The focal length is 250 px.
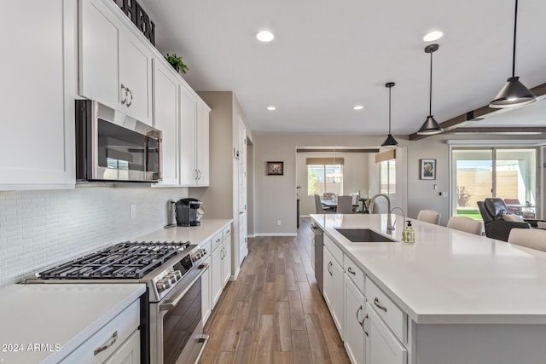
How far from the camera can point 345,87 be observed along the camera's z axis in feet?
10.9

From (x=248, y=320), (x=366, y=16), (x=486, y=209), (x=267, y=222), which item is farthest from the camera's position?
(x=267, y=222)

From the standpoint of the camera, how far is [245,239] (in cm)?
451

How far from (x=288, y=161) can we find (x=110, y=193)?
4.79m

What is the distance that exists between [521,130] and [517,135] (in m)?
0.70

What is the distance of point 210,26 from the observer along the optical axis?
202cm

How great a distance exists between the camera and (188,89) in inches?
101

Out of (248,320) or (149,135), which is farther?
(248,320)

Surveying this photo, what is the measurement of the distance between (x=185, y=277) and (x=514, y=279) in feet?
5.62

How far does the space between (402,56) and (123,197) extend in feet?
9.33

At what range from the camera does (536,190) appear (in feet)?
20.6

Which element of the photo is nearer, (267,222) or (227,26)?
(227,26)

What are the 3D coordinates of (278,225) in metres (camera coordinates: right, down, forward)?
(0.14, 1.10, 6.36)

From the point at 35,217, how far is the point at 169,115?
1.19m

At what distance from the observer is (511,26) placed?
6.52 ft

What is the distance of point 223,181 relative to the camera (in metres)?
3.37

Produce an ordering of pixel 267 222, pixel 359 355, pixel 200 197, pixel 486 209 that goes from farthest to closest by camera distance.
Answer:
pixel 267 222 → pixel 486 209 → pixel 200 197 → pixel 359 355

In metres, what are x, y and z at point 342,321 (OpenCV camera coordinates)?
(0.54, 1.08, 1.95)

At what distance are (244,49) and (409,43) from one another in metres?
1.48

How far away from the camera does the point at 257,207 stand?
251 inches

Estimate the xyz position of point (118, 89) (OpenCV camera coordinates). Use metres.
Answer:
(-0.88, -0.53, 1.43)

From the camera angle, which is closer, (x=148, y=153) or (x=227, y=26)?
(x=148, y=153)

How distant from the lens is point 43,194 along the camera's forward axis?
4.32 feet
